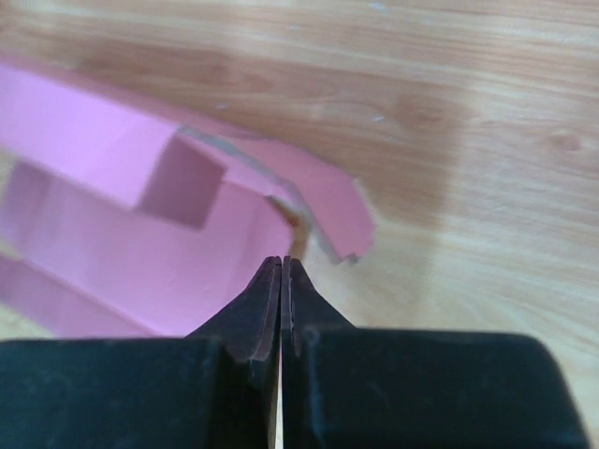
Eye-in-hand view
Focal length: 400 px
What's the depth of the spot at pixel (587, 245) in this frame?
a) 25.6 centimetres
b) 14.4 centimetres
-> b
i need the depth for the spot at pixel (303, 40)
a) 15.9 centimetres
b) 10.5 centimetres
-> a
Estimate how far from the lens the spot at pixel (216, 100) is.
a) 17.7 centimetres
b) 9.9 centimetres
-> a
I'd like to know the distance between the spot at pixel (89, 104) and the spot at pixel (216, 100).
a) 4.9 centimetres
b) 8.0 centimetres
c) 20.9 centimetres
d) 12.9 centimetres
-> b
